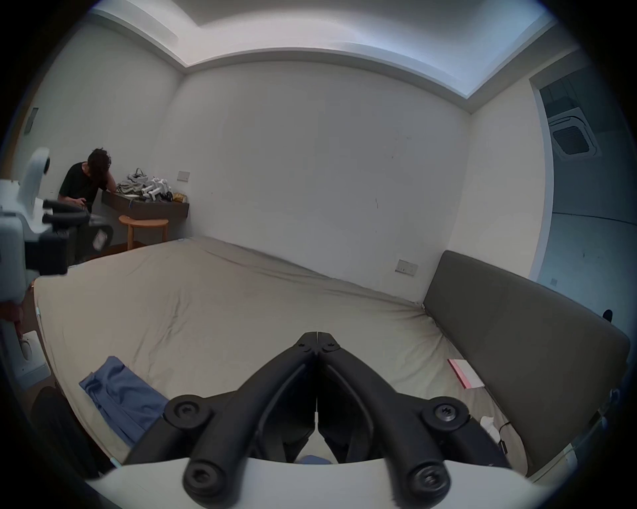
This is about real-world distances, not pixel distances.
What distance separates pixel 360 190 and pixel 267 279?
0.902 meters

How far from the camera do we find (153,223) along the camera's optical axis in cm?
103.5

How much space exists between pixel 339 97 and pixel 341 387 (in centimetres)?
175.2

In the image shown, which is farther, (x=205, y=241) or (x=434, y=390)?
(x=205, y=241)

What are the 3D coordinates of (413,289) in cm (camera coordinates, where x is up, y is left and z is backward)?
(-28.5, -77.6, -139.5)

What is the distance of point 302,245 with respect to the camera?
56.45 inches

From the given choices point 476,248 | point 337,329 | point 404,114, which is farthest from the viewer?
point 404,114

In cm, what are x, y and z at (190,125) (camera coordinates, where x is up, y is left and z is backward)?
(134.7, 132.8, -134.4)

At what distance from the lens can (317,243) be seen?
4.661 feet

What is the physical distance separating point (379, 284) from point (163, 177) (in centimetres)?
243.1

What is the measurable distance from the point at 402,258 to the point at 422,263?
18.6 centimetres

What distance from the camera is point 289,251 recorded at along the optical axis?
145.5cm

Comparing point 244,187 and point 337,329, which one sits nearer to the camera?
point 337,329

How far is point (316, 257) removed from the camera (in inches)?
56.71

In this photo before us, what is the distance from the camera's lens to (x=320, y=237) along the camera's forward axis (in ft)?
4.624

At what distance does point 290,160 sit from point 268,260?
78.6cm

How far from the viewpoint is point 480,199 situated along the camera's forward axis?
0.970 metres

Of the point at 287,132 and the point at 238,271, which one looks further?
the point at 287,132

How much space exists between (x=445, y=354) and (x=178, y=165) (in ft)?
8.583

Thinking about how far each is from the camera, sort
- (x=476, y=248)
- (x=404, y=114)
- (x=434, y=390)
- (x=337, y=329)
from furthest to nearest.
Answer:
(x=404, y=114) → (x=476, y=248) → (x=337, y=329) → (x=434, y=390)

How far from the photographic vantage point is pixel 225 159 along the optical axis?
137.6 centimetres

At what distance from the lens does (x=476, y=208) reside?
3.309 ft

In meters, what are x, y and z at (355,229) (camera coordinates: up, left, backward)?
(0.191, -0.276, -1.369)
